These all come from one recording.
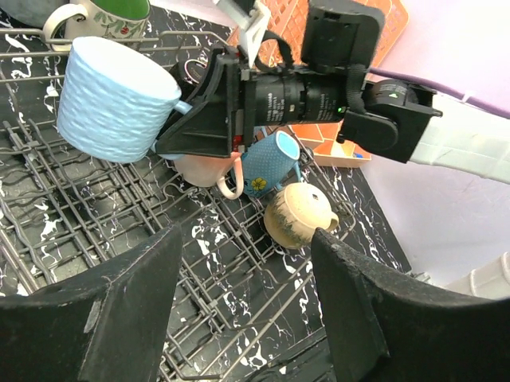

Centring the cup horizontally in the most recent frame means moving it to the right.
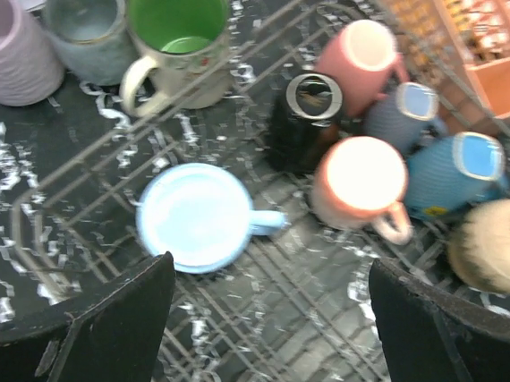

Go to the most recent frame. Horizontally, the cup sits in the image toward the right.
